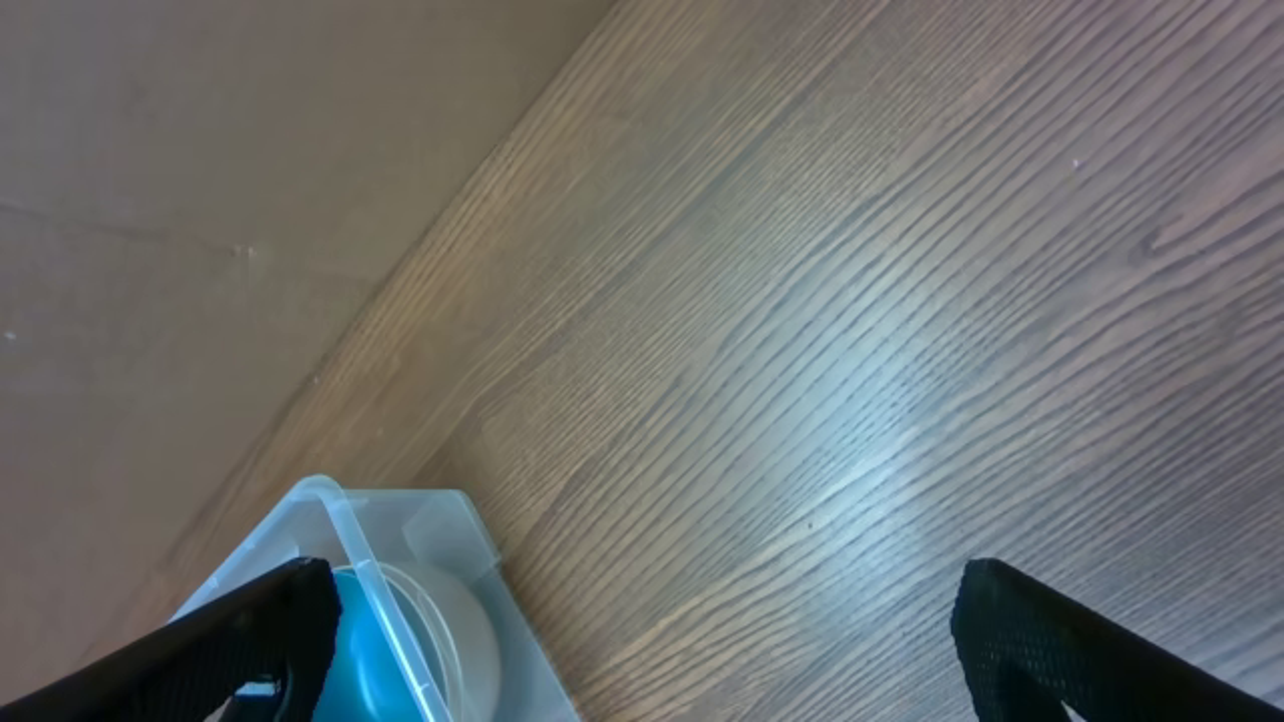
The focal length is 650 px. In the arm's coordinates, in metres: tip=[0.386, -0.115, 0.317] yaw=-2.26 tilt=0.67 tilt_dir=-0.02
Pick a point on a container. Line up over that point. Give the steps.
Container: pixel (404, 540)
Where the gripper would land: (877, 457)
Gap right in the picture: about -0.324 m
Gap up in the picture: about -0.071 m
Picture right, in the arm's axes = (cos(yaw), sin(yaw)) = (cos(-2.26), sin(-2.26)) = (-0.636, -0.772)
Picture up, in the arm's axes = (-sin(yaw), cos(yaw)) = (0.772, -0.636)
Move = gap right * picture right + gap up * picture up = -0.324 * (-0.636, -0.772) + (-0.071) * (0.772, -0.636) = (0.151, 0.295) m
Target = tip + move = (0.386, -0.115) + (0.151, 0.295) = (0.537, 0.180) m
Length of the move = sqrt(0.151^2 + 0.295^2) = 0.331 m
Lined up already (within 0.02 m)? 0.331 >= 0.02, so no
